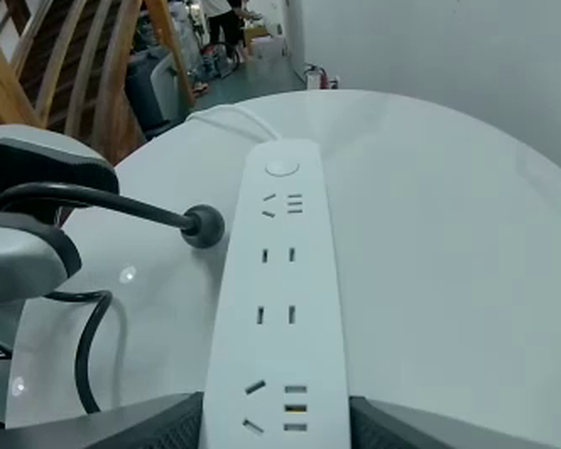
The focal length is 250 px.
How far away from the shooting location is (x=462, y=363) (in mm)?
102

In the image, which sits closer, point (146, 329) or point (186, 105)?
point (146, 329)

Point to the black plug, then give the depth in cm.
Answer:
[196,227], 15.2 cm

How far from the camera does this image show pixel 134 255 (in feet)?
0.559

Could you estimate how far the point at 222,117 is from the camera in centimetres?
31.1

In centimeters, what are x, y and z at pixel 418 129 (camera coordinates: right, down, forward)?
(14.9, -11.0, 26.1)

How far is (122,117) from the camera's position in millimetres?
1555

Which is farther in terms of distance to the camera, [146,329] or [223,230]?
[223,230]

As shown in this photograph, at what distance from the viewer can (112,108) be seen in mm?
1414

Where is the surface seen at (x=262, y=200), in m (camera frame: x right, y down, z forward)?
(-0.009, -0.013, 0.131)

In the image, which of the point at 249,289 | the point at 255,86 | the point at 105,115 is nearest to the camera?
the point at 249,289

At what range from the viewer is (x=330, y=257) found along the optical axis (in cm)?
10.7

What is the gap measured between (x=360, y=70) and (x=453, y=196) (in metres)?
1.020

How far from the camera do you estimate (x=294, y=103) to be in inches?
12.62

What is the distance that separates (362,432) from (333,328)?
0.128 feet

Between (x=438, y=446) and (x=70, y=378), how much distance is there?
0.186 m

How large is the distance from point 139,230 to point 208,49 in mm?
3850

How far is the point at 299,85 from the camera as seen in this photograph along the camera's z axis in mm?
2698
